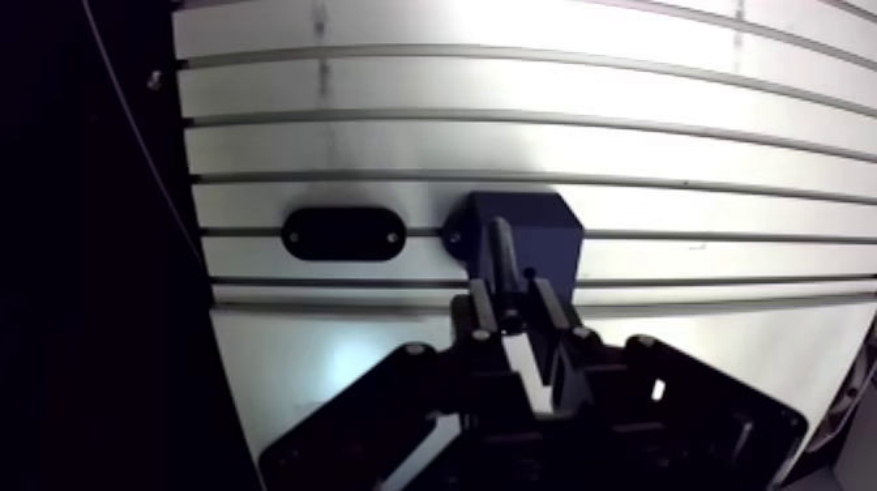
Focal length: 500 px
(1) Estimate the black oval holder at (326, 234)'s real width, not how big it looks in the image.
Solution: 42 mm
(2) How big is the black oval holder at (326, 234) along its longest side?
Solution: 105 mm
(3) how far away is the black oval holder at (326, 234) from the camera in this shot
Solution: 401 mm
